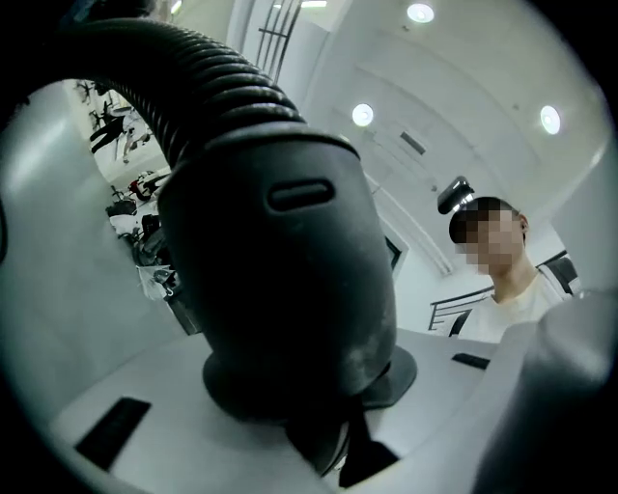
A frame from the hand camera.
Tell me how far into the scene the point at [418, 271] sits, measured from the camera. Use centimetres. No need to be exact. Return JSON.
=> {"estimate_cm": 311}
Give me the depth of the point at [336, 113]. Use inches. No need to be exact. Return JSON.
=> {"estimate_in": 125}
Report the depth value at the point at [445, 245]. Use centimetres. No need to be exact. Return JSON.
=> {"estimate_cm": 319}
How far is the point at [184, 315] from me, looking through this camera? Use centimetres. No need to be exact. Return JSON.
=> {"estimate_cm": 171}
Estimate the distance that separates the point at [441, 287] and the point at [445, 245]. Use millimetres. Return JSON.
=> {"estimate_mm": 1148}
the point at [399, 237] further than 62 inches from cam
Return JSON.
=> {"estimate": true}
